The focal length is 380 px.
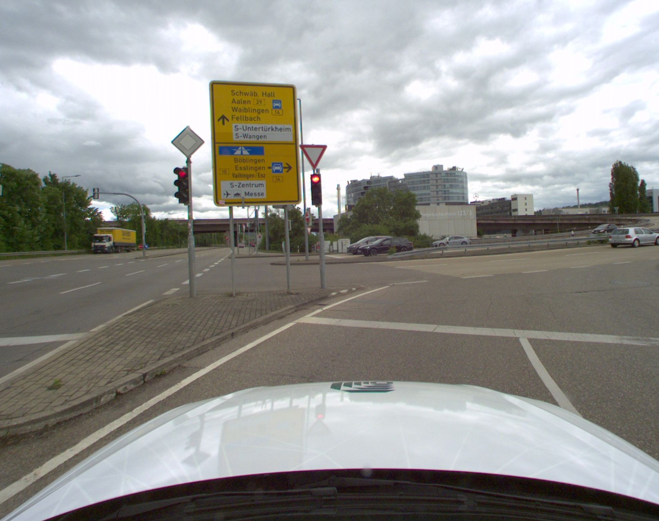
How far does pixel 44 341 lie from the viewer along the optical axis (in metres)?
6.46

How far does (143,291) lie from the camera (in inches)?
509

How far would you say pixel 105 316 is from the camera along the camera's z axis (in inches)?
326

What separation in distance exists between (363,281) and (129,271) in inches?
565

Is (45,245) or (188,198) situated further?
(45,245)

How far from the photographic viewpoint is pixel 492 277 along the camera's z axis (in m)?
13.4

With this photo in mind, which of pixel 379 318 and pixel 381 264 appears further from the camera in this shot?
pixel 381 264

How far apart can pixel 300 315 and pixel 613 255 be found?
2149cm

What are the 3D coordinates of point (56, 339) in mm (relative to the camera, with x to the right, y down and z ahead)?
(-4300, 1220, 6527)

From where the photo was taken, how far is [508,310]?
24.4 feet

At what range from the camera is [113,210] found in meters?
81.2

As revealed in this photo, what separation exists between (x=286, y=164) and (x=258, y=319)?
5065mm

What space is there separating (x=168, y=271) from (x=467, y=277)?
49.2ft

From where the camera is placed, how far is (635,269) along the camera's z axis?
14.1 m

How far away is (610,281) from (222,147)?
12.2 metres

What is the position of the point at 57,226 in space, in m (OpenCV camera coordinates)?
(-37.01, -4.80, 55.30)

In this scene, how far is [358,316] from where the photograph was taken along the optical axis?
7.45 metres

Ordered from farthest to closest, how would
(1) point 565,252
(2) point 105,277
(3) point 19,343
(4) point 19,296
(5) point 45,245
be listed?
(5) point 45,245 → (1) point 565,252 → (2) point 105,277 → (4) point 19,296 → (3) point 19,343

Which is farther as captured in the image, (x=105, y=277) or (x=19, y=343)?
(x=105, y=277)

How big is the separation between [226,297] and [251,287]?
3425 millimetres

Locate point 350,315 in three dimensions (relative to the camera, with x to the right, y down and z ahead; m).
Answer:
(0.44, 1.02, 7.42)

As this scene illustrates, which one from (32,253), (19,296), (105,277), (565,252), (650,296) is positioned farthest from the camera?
(32,253)

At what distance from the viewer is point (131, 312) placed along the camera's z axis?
8854 mm
